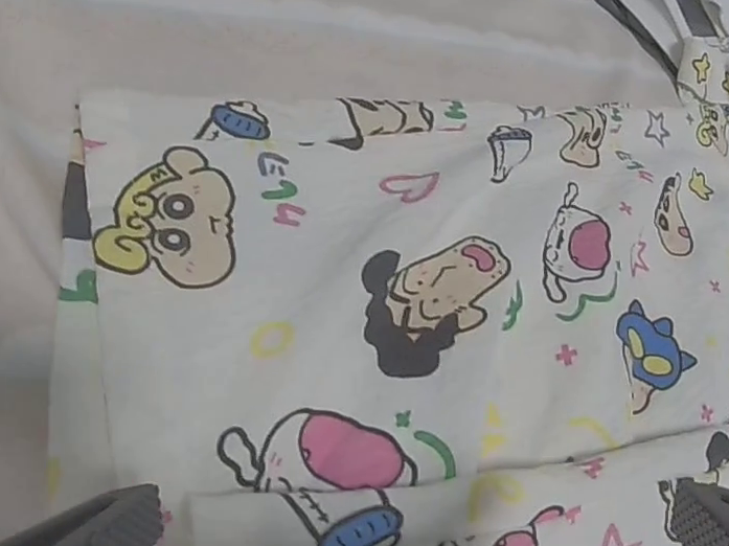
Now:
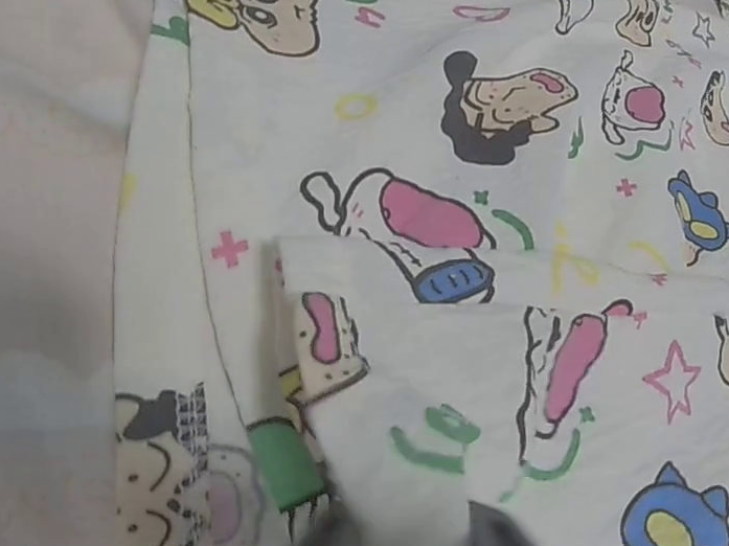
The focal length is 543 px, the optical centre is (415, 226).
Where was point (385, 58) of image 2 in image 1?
[304, 266]
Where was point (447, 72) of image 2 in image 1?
[366, 282]
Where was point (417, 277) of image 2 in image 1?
[323, 534]
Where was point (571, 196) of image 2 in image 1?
[505, 376]
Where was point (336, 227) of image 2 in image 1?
[254, 481]
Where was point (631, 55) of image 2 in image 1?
[575, 186]
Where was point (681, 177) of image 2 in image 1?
[632, 309]
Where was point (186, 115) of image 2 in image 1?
[101, 385]
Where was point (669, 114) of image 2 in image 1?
[615, 253]
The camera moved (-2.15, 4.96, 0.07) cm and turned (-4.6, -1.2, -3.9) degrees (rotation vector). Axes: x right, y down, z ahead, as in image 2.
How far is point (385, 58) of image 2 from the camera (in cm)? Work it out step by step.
Match in image 1: (304, 266)
Lens distortion: small
With the camera's turn undone = (304, 266) rotated by (4.6, 1.2, 3.9) degrees = (315, 215)
Parallax in y = 215 - 58 = 157 px
Pixels from centre = 215 - 226 = -11 px
Depth = (focal length * move down - pixels from centre * move ahead) / parallax = (543 * 4.96 - (-11) * 0.07) / 157 = (2693.28 - (-0.77)) / 157 = 2694.05 / 157 = 17.2 cm
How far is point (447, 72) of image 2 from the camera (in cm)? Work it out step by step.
Match in image 1: (366, 282)
Lens distortion: small
With the camera's turn undone = (366, 282) rotated by (4.6, 1.2, 3.9) degrees = (375, 235)
Parallax in y = 235 - 72 = 163 px
Pixels from centre = 235 - 226 = 9 px
Depth = (focal length * move down - pixels from centre * move ahead) / parallax = (543 * 4.96 - 9 * 0.07) / 163 = (2693.28 - 0.63) / 163 = 2692.65 / 163 = 16.5 cm
